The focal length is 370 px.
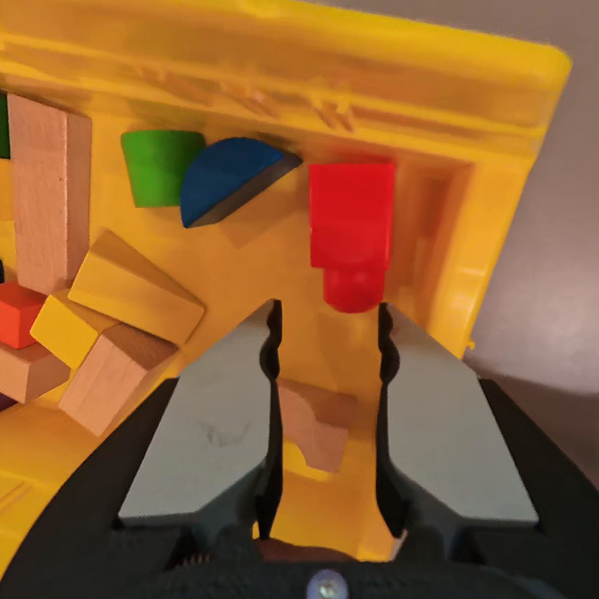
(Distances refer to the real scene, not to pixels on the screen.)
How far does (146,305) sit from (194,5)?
15.0 cm

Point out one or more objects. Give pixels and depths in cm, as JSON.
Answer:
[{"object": "red peg block", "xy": [351, 227], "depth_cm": 13.8}, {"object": "mixed blocks", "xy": [51, 278], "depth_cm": 20.8}, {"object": "yellow box", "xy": [482, 219], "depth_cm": 11.3}]

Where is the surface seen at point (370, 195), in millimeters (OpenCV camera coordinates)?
(26, -35, 133)

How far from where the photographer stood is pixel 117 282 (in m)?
0.193

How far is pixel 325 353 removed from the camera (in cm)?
19.3

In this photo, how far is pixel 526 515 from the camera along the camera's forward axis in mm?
56

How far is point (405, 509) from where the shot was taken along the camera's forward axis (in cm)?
6.5

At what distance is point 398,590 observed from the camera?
0.045m

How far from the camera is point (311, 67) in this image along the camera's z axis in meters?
0.083

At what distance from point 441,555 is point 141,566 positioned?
0.152ft

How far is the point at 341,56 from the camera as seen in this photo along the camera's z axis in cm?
7.4

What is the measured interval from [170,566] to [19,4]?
0.380 feet

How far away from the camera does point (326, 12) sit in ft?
0.227

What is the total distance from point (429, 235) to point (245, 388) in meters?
0.113

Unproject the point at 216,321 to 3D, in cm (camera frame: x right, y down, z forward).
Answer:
(-4.4, 1.5, 20.6)
